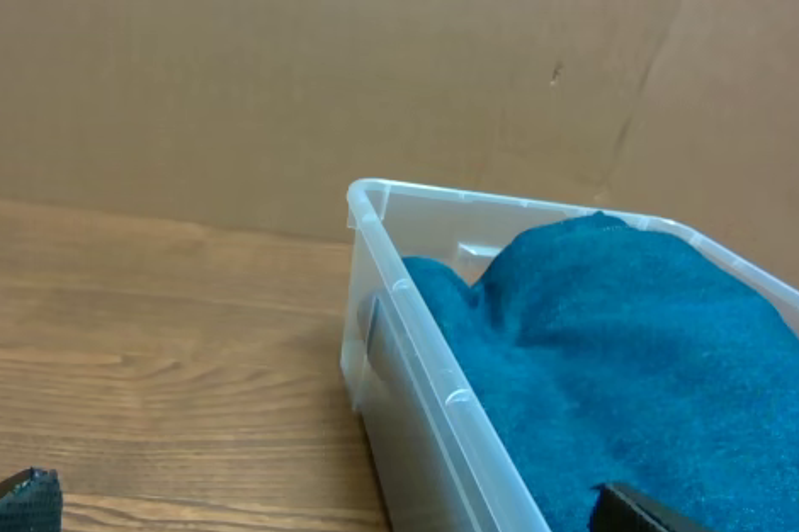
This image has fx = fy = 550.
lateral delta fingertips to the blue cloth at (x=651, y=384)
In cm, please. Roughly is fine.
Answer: Relative to the jaws, the side-to-side position of the blue cloth at (x=651, y=384) is 15 cm to the right.
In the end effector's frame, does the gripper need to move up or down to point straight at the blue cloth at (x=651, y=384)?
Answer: In the gripper's own frame, pointing straight at the blue cloth at (x=651, y=384) requires the gripper to move down.
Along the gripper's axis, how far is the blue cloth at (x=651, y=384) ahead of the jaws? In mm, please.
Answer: The remaining forward travel before the fingers are even with the blue cloth at (x=651, y=384) is 135 mm.
